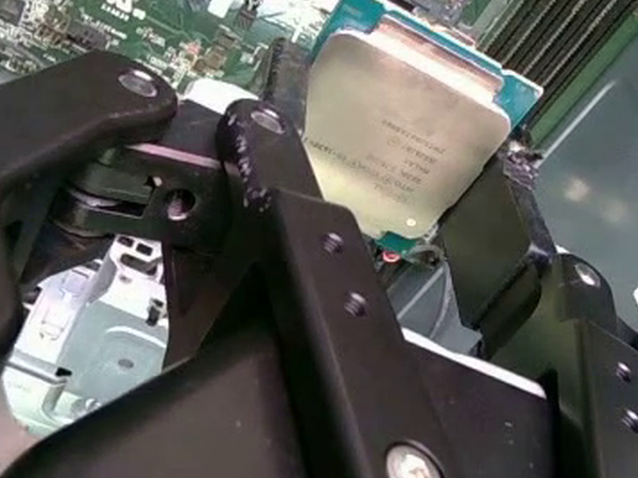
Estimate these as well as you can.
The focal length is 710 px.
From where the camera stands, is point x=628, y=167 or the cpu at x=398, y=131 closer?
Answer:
The cpu at x=398, y=131.
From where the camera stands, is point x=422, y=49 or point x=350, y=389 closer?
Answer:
Point x=350, y=389.
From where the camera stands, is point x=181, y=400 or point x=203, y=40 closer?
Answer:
Point x=181, y=400.
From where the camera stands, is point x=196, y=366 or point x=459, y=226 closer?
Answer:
Point x=196, y=366.
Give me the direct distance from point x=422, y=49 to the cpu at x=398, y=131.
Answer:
0.018 m.
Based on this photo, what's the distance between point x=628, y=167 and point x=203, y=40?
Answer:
0.171 m.
